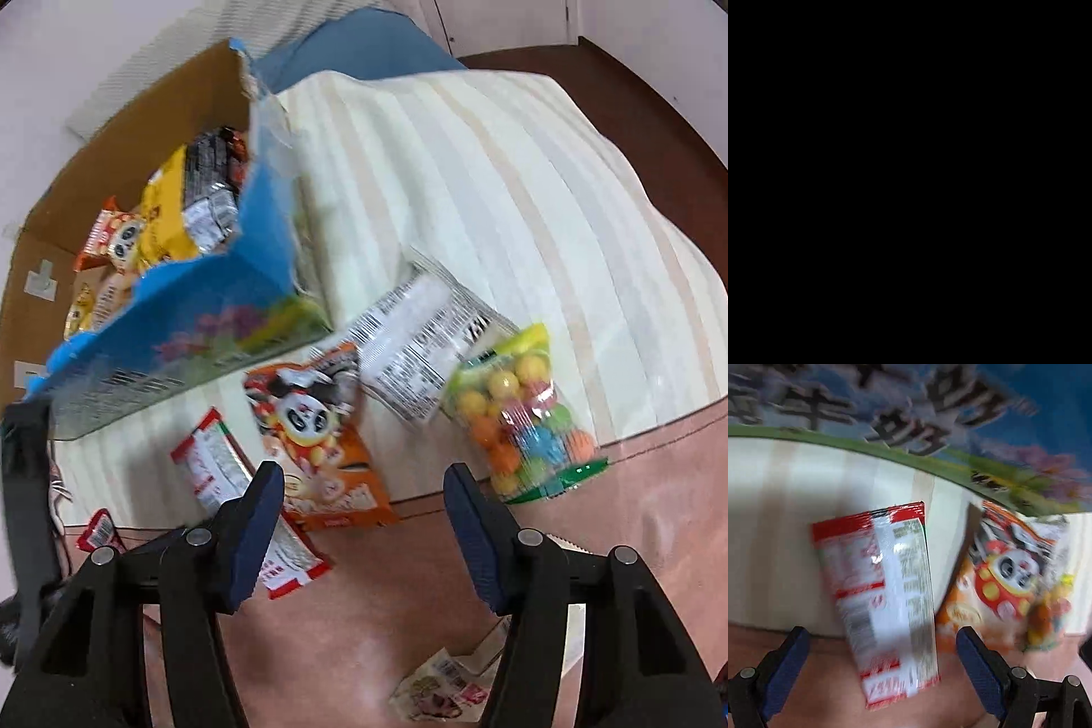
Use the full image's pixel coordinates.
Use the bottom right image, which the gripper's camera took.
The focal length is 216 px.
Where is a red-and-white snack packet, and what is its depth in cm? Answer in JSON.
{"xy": [887, 601], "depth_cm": 10.5}
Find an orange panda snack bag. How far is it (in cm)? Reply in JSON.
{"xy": [1002, 583], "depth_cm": 12.7}
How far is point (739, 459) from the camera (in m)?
0.077
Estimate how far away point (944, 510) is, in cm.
11.0
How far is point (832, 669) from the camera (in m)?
0.109
